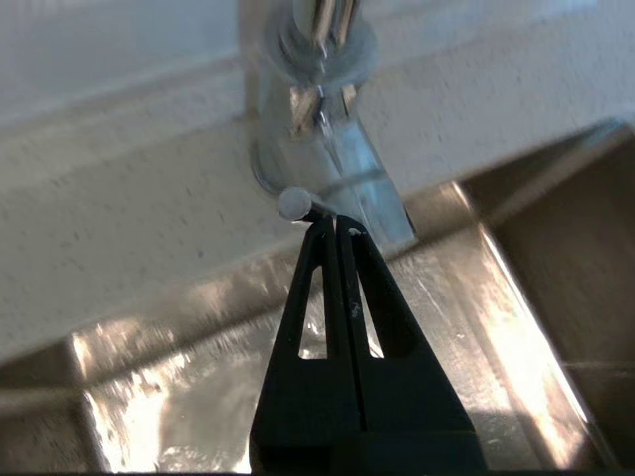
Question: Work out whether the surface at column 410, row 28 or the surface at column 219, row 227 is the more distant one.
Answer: the surface at column 410, row 28

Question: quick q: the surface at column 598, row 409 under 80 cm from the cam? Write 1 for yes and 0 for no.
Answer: 1

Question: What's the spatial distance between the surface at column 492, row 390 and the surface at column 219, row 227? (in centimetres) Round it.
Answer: about 36 cm

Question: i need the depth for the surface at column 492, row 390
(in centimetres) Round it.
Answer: about 46 cm

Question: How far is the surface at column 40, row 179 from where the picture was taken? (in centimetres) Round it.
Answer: about 25 cm

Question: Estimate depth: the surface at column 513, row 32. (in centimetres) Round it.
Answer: about 36 cm

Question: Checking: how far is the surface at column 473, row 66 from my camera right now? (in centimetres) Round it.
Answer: about 34 cm

